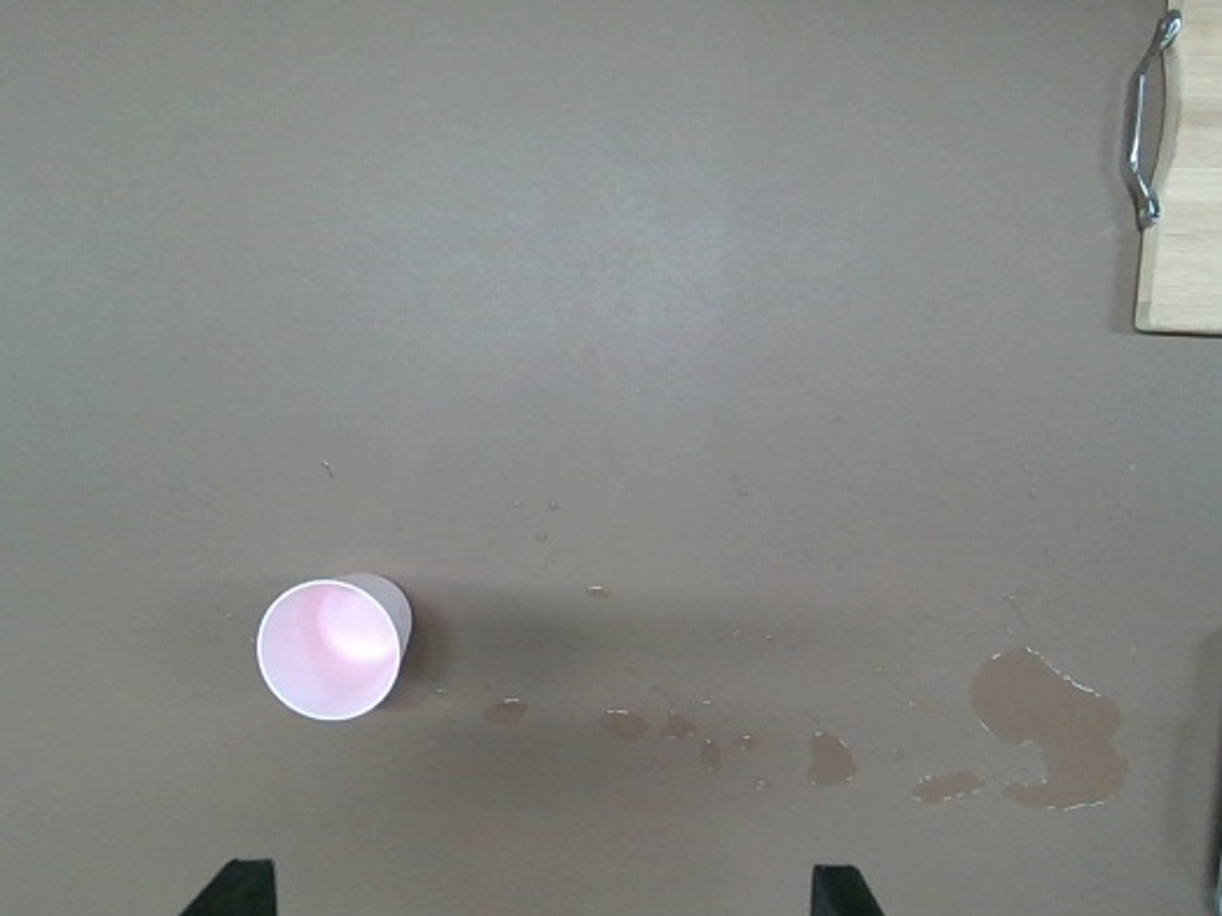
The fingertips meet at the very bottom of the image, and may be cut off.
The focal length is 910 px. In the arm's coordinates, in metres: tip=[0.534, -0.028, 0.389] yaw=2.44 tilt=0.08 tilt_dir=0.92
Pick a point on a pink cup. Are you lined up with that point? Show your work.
Pink cup: pixel (330, 643)
Spot straight below the gripper: (586, 537)
Error right in the picture ≈ -0.157 m
Error up in the picture ≈ -0.061 m
Picture right, in the arm's axes = (cos(yaw), sin(yaw)) = (cos(2.44), sin(2.44)) = (-0.764, 0.645)
Picture up, in the arm's axes = (-sin(yaw), cos(yaw)) = (-0.645, -0.764)
Move = error right × picture right + error up × picture up = -0.157 × (-0.764, 0.645) + (-0.061) × (-0.645, -0.764) = (0.159, -0.055) m
Target = tip + move = (0.534, -0.028) + (0.159, -0.055) = (0.693, -0.083) m
Distance to move = √(0.159² + (-0.055)²) = 0.168 m
Lined up (within 0.02 m)? 0.168 ≥ 0.02, so no
